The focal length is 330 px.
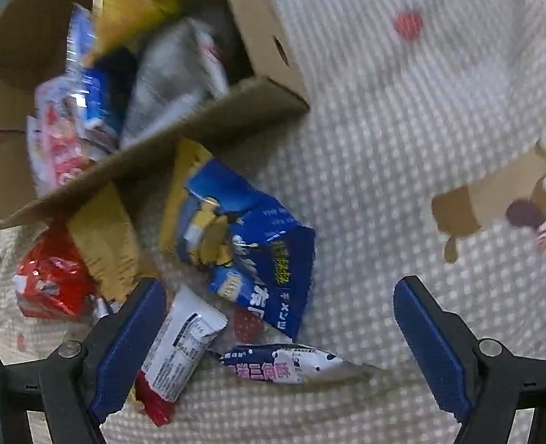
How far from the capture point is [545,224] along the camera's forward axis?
0.386 feet

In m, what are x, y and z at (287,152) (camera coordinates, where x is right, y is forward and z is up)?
(0.008, 0.188, 0.040)

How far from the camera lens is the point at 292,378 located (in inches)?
6.28

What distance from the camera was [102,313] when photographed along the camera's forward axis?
0.676 ft

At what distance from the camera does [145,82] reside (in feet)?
0.562

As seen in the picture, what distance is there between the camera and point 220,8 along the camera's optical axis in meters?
0.155

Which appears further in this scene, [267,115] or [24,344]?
[24,344]

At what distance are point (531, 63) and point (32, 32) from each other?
0.399 metres

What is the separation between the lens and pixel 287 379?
16.1cm

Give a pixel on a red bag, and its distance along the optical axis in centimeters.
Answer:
(50, 281), 20.0 centimeters

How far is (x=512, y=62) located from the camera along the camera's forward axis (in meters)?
0.139

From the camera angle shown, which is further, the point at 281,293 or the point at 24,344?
the point at 24,344

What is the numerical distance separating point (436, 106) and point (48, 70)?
38.2 centimetres

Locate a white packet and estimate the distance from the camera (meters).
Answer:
(185, 346), 0.186 meters

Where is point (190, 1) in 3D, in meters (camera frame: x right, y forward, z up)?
(-0.044, 0.142, 0.114)

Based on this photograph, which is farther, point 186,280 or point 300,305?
point 186,280

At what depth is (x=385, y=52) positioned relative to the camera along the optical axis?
17.3cm

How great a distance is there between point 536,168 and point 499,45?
8.4 cm

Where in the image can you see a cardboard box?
(277, 49)

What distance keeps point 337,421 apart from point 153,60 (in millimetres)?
223
